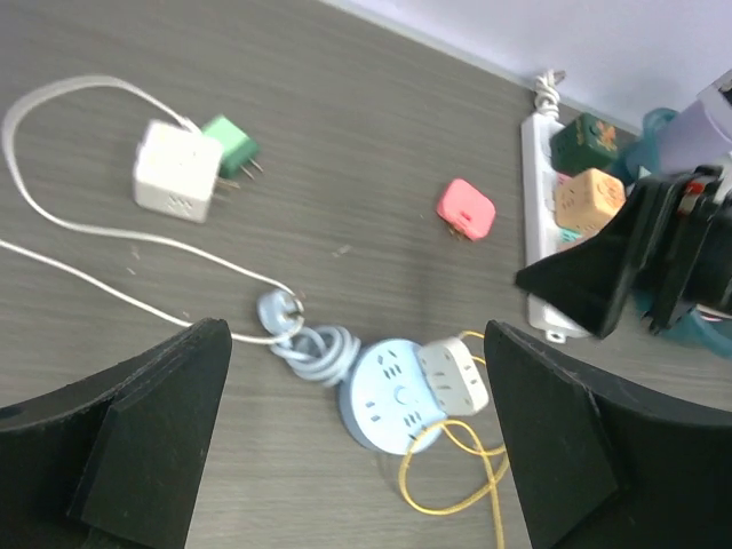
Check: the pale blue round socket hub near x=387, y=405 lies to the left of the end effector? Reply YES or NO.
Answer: NO
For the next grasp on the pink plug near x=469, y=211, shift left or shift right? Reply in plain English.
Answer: Aligning the TCP with the pink plug near x=469, y=211 requires a shift to the right.
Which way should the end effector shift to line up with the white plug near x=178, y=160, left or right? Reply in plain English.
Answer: Aligning the TCP with the white plug near x=178, y=160 requires a shift to the left.
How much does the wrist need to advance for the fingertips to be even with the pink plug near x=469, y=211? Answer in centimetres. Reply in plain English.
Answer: Along where the gripper points, the separation between its tips and the pink plug near x=469, y=211 is 30.8 centimetres.
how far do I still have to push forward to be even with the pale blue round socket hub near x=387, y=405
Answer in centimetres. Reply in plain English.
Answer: To be level with the pale blue round socket hub near x=387, y=405, the gripper must still advance 8.1 centimetres.
